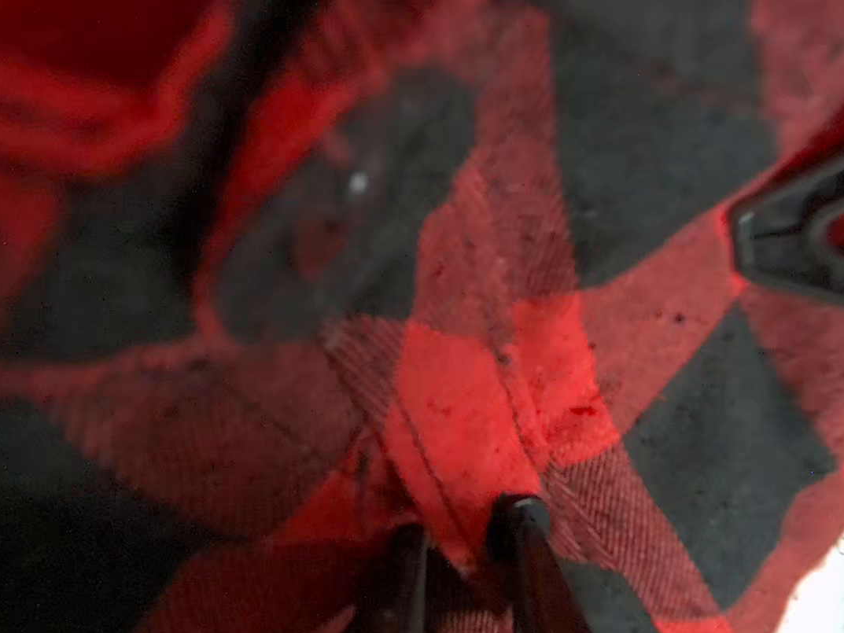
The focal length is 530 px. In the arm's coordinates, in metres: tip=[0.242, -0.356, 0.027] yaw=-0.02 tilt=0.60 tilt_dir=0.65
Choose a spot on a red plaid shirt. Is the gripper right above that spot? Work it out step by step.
Red plaid shirt: pixel (479, 381)
Where the gripper would land: (466, 536)
Error right in the picture ≈ 0.002 m
Error up in the picture ≈ 0.028 m
Picture right, in the arm's axes = (cos(yaw), sin(yaw)) = (cos(-0.02), sin(-0.02)) = (1.000, -0.020)
Picture up, in the arm's axes = (-sin(yaw), cos(yaw)) = (0.020, 1.000)
Move = error right × picture right + error up × picture up = 0.002 × (1.000, -0.020) + 0.028 × (0.020, 1.000) = (0.003, 0.028) m
Goal = tip + move = (0.242, -0.356) + (0.003, 0.028) = (0.245, -0.328) m
Distance to move = √(0.003² + 0.028²) = 0.028 m
Lined up (within 0.02 m)? 0.028 ≥ 0.02, so no
